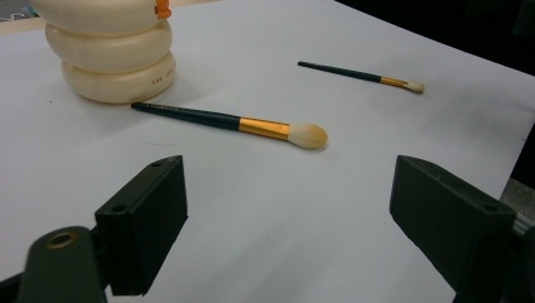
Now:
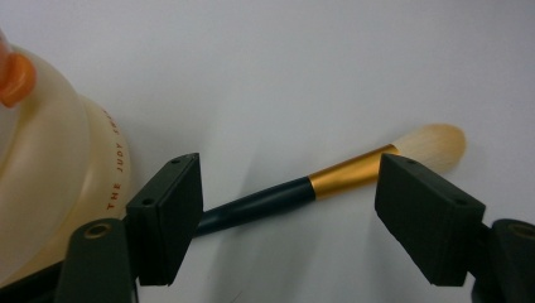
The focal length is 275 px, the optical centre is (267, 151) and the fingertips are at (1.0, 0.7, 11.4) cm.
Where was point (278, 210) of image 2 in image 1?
[208, 122]
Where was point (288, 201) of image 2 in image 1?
[219, 119]
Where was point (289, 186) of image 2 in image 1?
[223, 114]
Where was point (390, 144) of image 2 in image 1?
[288, 123]
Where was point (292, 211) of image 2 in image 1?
[218, 130]
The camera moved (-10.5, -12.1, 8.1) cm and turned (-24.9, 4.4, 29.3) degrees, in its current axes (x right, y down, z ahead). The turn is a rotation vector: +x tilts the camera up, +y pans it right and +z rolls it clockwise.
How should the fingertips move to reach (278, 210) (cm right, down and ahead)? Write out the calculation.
Match in image 1: (208, 122)
Lens distortion: small
Corrected for the turn = (208, 122) rotated by (24.9, -4.4, -29.3) degrees = (136, 37)
Parallax in y = 37 − 210 = -173 px
Pixels from centre = 37 − 151 = -114 px
Depth = (focal length × move down − pixels from centre × move ahead) ÷ parallax = (275 × (-12.1) − (-114) × 8.1) ÷ (-173) = (-3327.5 − (-923.4)) ÷ (-173) = -2404.1 ÷ (-173) = 13.9 cm
Right of the camera = (x − centre x) × depth ÷ focal length = (278 − 267) × 13.9 ÷ 275 = 0.6 cm
Down from the camera = (y − centre y) × depth ÷ focal length = (210 − 151) × 13.9 ÷ 275 = 3.0 cm
From the fingertips = (right, down, depth) − fingertips = (0.6, 3.0, 13.9) − (1.0, 0.7, 11.4) = (-0.4, 2.3, 2.5) cm
Between the fingers? no
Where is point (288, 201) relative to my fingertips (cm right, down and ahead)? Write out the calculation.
Match in image 1: (219, 119)
Lens distortion: small
Corrected for the turn = (219, 119) rotated by (24.9, -4.4, -29.3) degrees = (145, 27)
Parallax in y = 27 − 201 = -174 px
Pixels from centre = 27 − 151 = -124 px
Depth = (focal length × move down − pixels from centre × move ahead) ÷ parallax = (275 × (-12.1) − (-124) × 8.1) ÷ (-174) = (-3327.5 − (-1004.4)) ÷ (-174) = -2323.1 ÷ (-174) = 13.4 cm
Right of the camera = (x − centre x) × depth ÷ focal length = (288 − 267) × 13.4 ÷ 275 = 1.0 cm
Down from the camera = (y − centre y) × depth ÷ focal length = (201 − 151) × 13.4 ÷ 275 = 2.4 cm
From the fingertips = (right, down, depth) − fingertips = (1.0, 2.4, 13.4) − (1.0, 0.7, 11.4) = (0.0, 1.7, 2.0) cm
Between the fingers? no
